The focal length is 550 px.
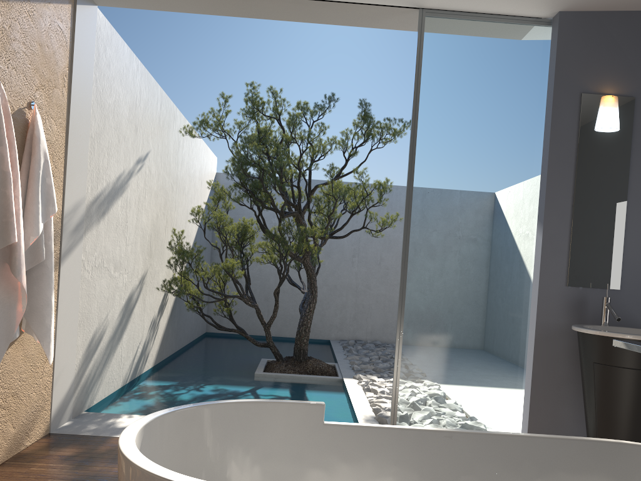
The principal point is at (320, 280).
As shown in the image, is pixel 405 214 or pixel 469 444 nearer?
pixel 469 444

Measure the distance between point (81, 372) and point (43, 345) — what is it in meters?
1.05

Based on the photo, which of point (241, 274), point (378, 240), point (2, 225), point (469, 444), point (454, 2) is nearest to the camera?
point (469, 444)

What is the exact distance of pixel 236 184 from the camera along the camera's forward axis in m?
5.93

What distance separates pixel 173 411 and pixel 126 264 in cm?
350

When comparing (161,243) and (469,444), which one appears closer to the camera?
(469,444)

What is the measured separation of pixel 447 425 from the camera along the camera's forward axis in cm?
378

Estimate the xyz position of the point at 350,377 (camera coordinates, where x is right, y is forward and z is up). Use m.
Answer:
(0.35, 6.37, -1.11)

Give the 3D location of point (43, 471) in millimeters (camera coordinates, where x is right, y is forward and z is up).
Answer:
(-1522, 3041, -1050)

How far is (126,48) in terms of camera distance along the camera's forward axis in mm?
4661

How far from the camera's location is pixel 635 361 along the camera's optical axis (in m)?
3.02

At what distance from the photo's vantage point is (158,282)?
20.4 ft

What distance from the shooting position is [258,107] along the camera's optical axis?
591 centimetres

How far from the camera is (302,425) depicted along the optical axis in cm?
206

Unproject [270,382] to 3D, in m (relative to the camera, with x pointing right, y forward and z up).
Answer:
(-0.54, 6.00, -1.11)

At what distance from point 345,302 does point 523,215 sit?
5.99 metres

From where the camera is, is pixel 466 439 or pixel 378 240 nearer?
pixel 466 439

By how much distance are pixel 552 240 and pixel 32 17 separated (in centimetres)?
342

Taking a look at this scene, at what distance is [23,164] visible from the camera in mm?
3095

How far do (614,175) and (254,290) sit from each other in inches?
265

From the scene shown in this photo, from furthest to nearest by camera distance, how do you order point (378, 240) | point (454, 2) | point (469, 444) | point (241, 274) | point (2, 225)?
point (378, 240)
point (241, 274)
point (454, 2)
point (2, 225)
point (469, 444)

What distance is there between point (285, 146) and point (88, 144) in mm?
2865

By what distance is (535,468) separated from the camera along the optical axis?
2081mm
